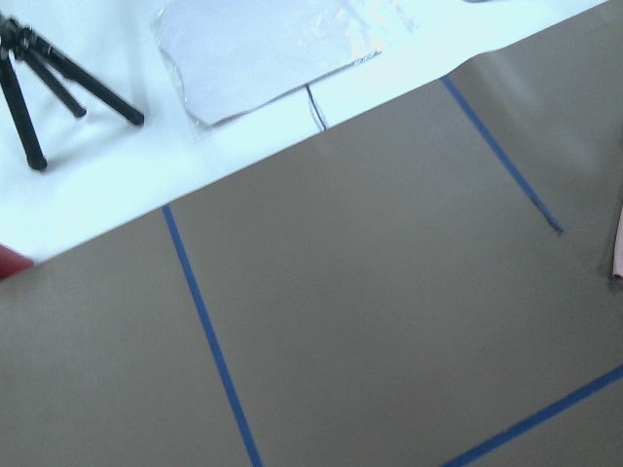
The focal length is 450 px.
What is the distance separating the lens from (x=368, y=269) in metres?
0.519

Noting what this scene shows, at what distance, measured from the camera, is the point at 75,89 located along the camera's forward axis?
2.643 ft

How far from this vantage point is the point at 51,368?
0.514 metres

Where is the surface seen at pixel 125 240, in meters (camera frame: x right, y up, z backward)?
(-0.233, -0.006, -0.564)

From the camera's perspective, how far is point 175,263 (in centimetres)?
54.7

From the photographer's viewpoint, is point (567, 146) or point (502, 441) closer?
point (502, 441)

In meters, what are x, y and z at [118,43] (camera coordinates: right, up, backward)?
(-0.356, 0.355, -0.831)

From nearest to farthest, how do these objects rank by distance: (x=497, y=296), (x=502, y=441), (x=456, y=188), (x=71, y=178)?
(x=502, y=441) < (x=497, y=296) < (x=456, y=188) < (x=71, y=178)

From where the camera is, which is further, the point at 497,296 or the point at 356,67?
the point at 356,67

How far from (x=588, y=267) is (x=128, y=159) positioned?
26.31 inches

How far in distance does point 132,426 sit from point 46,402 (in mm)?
107

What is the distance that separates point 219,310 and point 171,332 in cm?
5.8

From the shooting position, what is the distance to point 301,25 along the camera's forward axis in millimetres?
801

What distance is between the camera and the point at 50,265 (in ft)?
1.850

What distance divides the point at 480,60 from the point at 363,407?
1.550 feet

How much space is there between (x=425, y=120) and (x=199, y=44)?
0.456m

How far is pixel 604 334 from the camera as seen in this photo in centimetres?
46.7

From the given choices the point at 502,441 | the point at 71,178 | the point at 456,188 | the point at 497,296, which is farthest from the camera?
the point at 71,178

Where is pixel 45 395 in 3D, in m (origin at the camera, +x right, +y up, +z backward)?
(-0.297, -0.178, -0.502)

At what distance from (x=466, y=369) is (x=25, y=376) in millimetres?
488

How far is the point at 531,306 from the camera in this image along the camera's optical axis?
485mm

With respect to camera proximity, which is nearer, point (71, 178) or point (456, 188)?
point (456, 188)

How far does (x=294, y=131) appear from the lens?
72.4 cm
